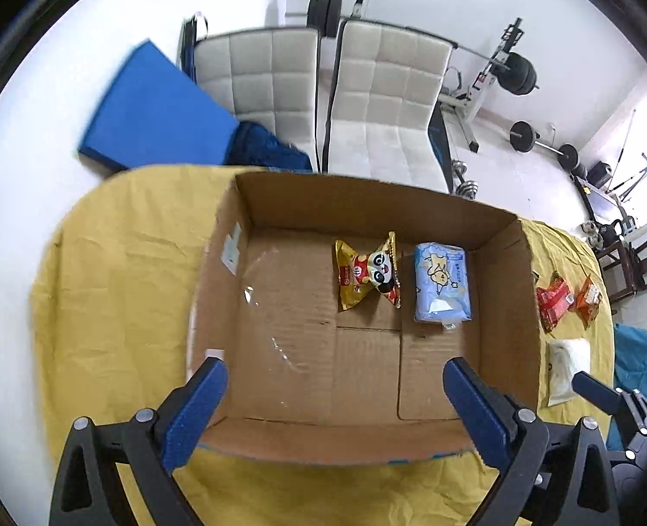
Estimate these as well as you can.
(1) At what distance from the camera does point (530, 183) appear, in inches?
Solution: It's 61.7in away.
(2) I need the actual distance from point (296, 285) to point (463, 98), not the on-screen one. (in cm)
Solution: I'd say 225.3cm.
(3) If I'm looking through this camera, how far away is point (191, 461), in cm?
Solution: It's roughly 22.7cm from the lens.
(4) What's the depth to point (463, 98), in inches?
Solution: It's roughly 64.5in from the lens.
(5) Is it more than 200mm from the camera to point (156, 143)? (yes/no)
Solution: Yes.
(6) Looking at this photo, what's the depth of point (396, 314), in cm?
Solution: Somewhere near 32.3cm.
